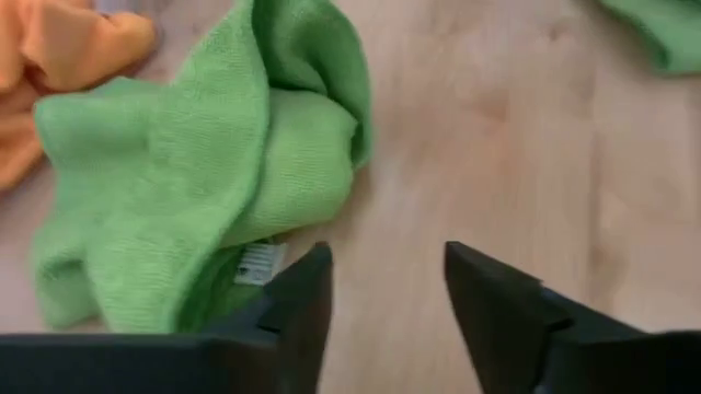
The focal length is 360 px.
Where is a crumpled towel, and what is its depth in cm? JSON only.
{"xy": [198, 186], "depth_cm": 14.6}
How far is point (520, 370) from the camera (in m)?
0.064
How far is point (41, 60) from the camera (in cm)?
20.2
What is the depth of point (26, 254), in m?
0.192
